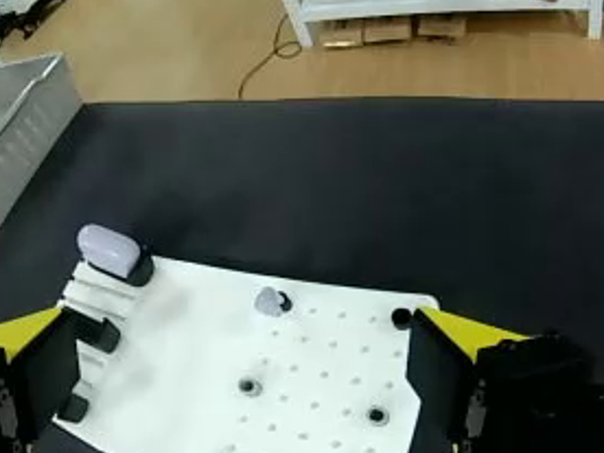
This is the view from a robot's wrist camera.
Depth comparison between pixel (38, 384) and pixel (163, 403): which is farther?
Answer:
Pixel (163, 403).
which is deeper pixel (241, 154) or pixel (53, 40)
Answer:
Pixel (53, 40).
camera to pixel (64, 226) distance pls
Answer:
427 millimetres.
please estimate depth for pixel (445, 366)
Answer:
90 millimetres.
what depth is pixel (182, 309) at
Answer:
323 millimetres.
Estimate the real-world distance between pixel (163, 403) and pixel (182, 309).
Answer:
71 millimetres.
